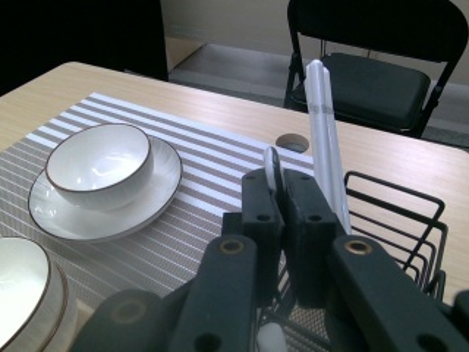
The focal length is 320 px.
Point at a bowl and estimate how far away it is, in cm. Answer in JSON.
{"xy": [100, 165], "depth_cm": 38.8}
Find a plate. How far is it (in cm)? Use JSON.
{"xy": [72, 223], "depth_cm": 36.7}
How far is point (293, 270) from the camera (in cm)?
8.5
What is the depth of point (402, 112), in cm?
92.4
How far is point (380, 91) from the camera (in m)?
1.003
